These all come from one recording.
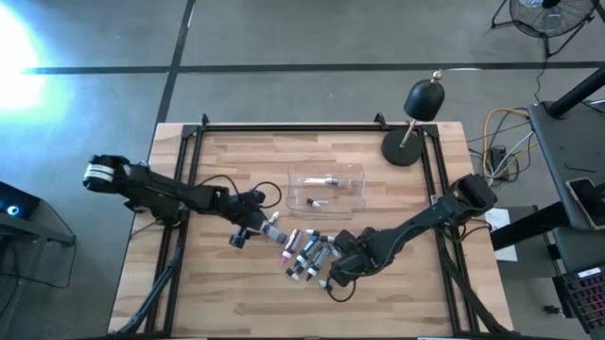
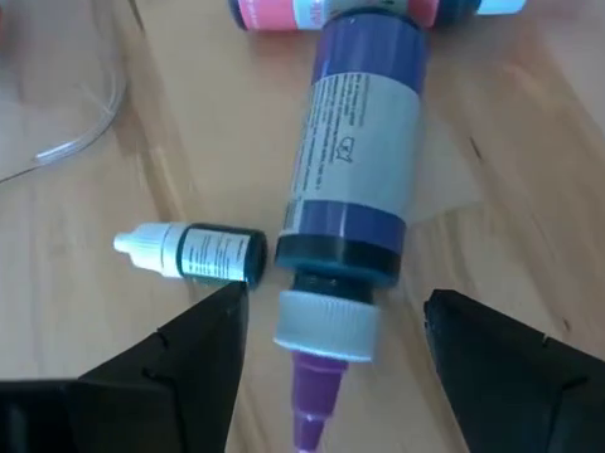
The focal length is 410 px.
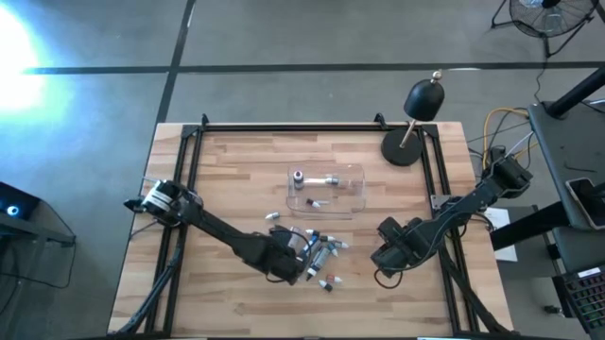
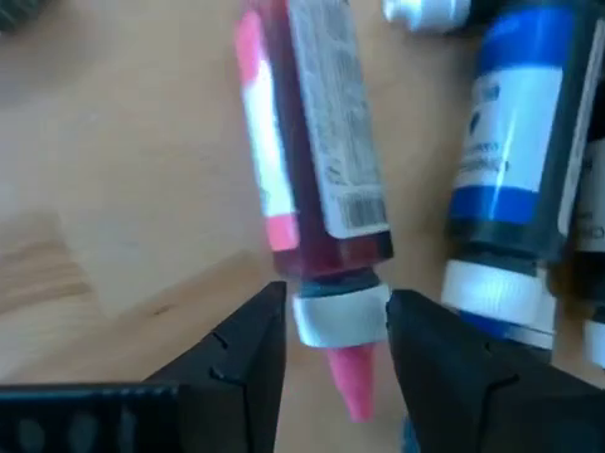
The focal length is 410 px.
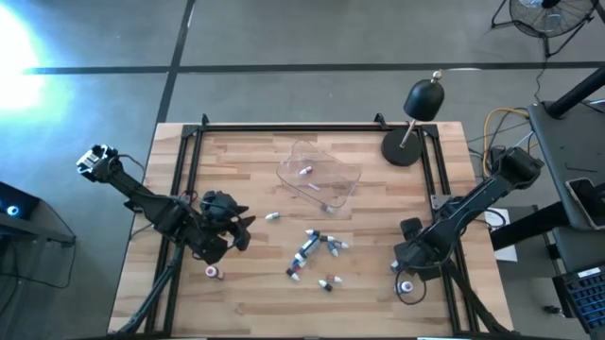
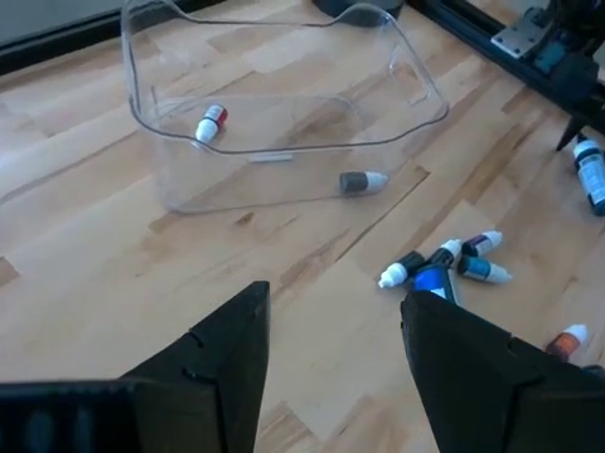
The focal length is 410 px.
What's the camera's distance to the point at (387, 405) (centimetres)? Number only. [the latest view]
30.4

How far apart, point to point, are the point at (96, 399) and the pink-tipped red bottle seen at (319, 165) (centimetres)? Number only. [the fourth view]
8.1

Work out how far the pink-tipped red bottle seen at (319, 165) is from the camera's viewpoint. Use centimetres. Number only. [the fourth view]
10.6

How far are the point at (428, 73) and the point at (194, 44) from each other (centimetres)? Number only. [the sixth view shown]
30.4

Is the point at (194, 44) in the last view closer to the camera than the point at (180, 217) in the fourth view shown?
no

